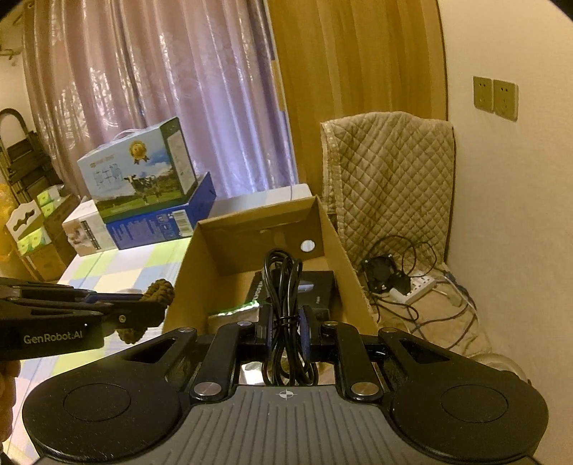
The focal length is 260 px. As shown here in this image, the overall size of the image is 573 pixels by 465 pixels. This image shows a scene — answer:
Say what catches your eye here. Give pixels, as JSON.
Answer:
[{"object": "bundled black cable", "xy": [285, 308]}]

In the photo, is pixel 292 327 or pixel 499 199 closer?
pixel 292 327

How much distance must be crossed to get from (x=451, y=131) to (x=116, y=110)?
174.3cm

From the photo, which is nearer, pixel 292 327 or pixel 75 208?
pixel 292 327

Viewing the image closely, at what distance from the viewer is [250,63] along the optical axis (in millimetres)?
1155

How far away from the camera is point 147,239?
25.35 inches

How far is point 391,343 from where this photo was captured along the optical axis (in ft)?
0.25

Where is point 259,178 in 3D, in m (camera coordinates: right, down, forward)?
(-0.155, -0.419, 1.580)

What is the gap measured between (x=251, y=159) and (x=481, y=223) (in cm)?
126.0

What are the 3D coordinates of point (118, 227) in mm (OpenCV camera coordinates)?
(-449, -54, 619)

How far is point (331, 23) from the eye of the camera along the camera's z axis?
19.74 inches

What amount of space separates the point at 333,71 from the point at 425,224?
1.748 ft

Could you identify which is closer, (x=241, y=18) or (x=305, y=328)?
(x=305, y=328)

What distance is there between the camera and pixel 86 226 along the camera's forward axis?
0.62m

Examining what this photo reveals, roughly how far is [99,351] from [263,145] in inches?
52.51

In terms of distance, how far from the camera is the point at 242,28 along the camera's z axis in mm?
1038

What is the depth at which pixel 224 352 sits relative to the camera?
7.3 centimetres

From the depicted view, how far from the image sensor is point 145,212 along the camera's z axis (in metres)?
0.60
